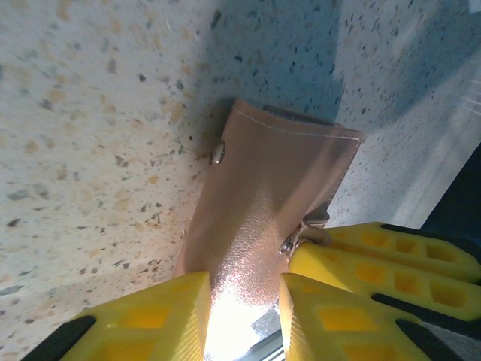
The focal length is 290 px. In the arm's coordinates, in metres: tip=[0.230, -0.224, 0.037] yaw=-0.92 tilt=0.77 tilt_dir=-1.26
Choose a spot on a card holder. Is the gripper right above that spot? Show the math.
Card holder: at (263, 203)
Going straight down, the gripper lands at: (226, 269)
Error right in the image ≈ 0.016 m
Error up in the image ≈ 0.021 m
Image right, in the arm's axes = (cos(yaw), sin(yaw)) = (cos(-0.92), sin(-0.92)) = (0.606, -0.796)
Image up, in the arm's axes = (-sin(yaw), cos(yaw)) = (0.796, 0.606)
Move = error right · image right + error up · image up = 0.016 · (0.606, -0.796) + 0.021 · (0.796, 0.606) = (0.026, 0.000) m
Goal = tip + move = (0.230, -0.224) + (0.026, 0.000) = (0.256, -0.224) m
Distance to move = √(0.026² + 0.000²) = 0.026 m
Lined up (within 0.02 m)? 0.026 ≥ 0.02, so no
